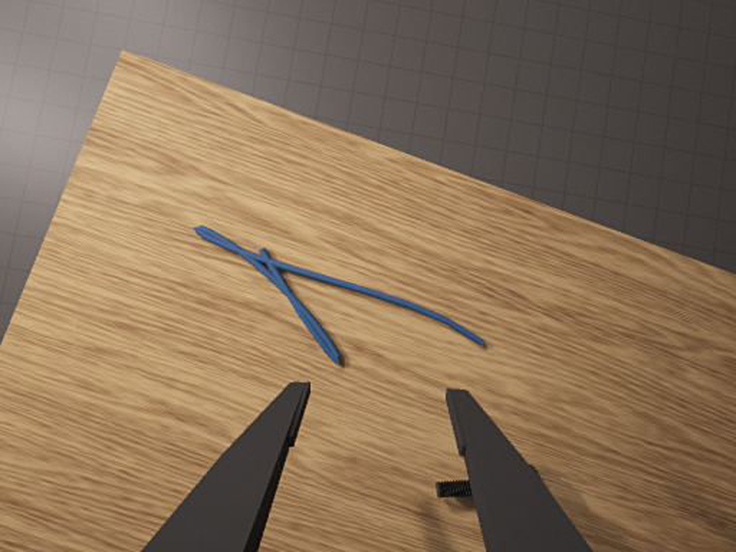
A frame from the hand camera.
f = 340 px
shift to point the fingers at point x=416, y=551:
2.7 centimetres to the right, 15.7 centimetres down
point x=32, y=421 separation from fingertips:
24.5 centimetres
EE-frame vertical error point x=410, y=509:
13.1 centimetres down
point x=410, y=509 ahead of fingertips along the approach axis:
4.1 centimetres
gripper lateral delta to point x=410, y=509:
2.3 centimetres to the right
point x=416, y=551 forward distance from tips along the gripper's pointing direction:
3.1 centimetres
